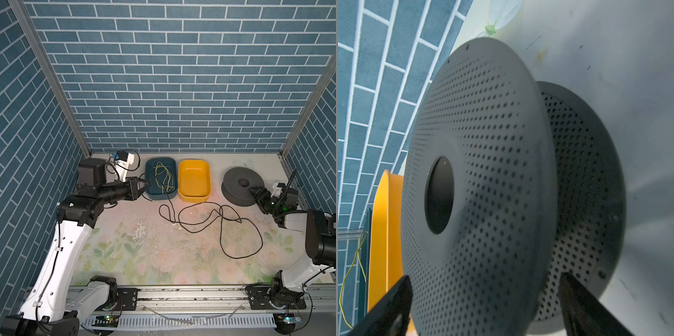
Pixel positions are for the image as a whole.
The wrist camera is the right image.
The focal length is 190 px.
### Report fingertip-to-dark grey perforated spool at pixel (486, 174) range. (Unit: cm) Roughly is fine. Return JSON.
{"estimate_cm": 5}

